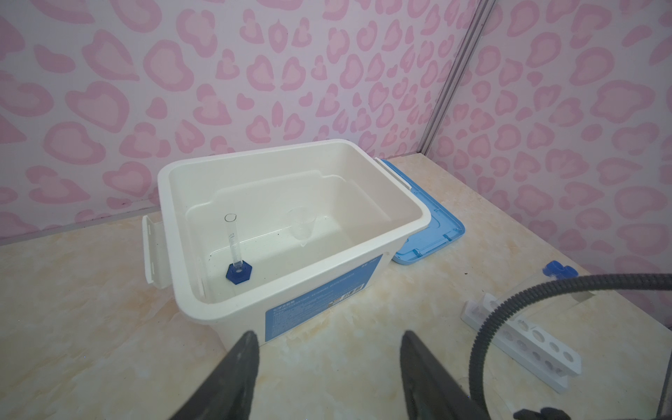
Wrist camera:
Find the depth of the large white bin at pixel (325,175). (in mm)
482 mm
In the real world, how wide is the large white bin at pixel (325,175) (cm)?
33.3 cm
